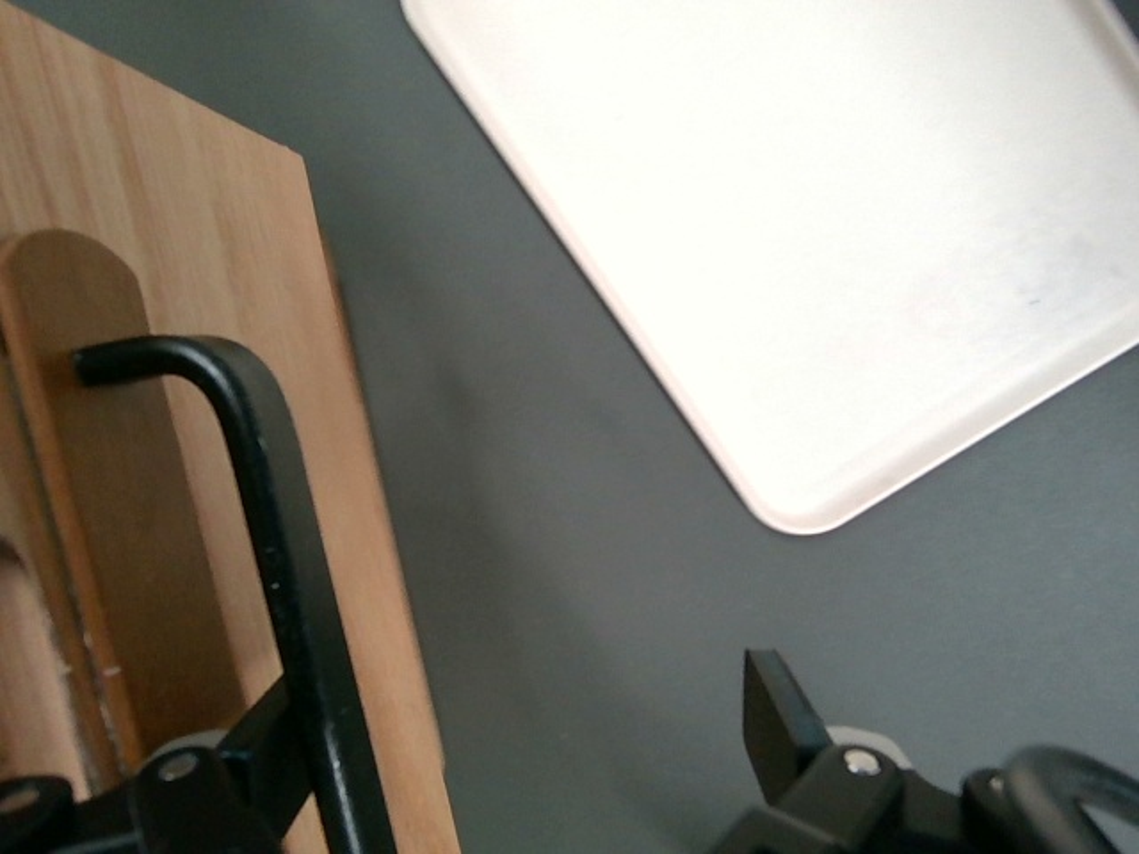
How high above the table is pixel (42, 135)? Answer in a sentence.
Pixel (42, 135) is 0.253 metres above the table.

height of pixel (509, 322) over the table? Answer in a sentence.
Measured up from the table, pixel (509, 322) is at 0.000 metres.

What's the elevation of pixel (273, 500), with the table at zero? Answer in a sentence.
Relative to the table, the height of pixel (273, 500) is 0.276 metres.

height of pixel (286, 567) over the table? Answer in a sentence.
Pixel (286, 567) is 0.278 metres above the table.

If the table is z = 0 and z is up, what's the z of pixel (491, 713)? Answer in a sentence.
Relative to the table, the height of pixel (491, 713) is 0.000 metres.

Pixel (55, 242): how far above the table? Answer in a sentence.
Pixel (55, 242) is 0.264 metres above the table.

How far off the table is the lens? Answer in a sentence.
The camera is 0.382 metres above the table.

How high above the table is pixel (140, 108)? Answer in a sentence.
Pixel (140, 108) is 0.219 metres above the table.

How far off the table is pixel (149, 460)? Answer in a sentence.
Measured up from the table, pixel (149, 460) is at 0.259 metres.

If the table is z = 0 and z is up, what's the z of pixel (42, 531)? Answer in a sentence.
Measured up from the table, pixel (42, 531) is at 0.285 metres.

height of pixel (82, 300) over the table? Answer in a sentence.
Pixel (82, 300) is 0.263 metres above the table.

